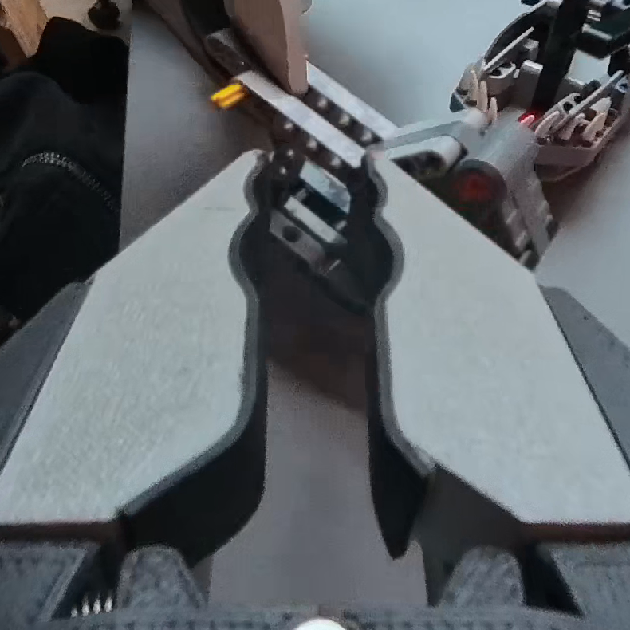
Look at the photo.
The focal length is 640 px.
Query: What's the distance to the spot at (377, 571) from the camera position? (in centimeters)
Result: around 18.2 centimeters
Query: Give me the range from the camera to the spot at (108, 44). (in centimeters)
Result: around 35.3 centimeters
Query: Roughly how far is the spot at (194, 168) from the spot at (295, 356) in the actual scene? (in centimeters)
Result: around 9.7 centimeters
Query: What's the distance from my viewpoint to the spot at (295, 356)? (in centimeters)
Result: around 21.4 centimeters
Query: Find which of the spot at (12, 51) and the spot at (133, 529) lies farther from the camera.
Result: the spot at (12, 51)
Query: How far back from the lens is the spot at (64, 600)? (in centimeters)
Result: around 6.2 centimeters
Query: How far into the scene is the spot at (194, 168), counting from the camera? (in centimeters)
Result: around 26.0 centimeters
